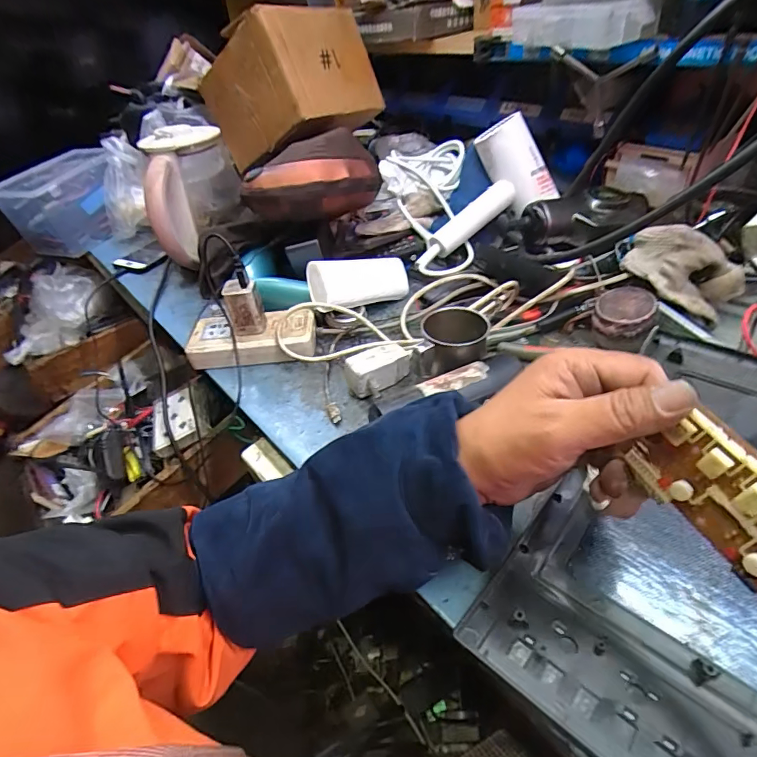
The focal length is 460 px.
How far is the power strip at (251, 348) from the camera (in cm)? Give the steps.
Edge pixels: (185, 345), (316, 336)
Actual size ≈ 16.0 cm
Apparent size = sqrt((316 - 185)^2 + (345 - 336)^2) = 131 px
Depth = focal length * actual size / apparent size = 460 * 16.0 / 131 = 56.2 cm
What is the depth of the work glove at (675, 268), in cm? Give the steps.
Edge pixels: (639, 231), (731, 300)
Actual size ≈ 12.6 cm
Apparent size = sqrt((731 - 639)^2 + (300 - 231)^2) = 115 px
Depth = focal length * actual size / apparent size = 460 * 12.6 / 115 = 50.4 cm
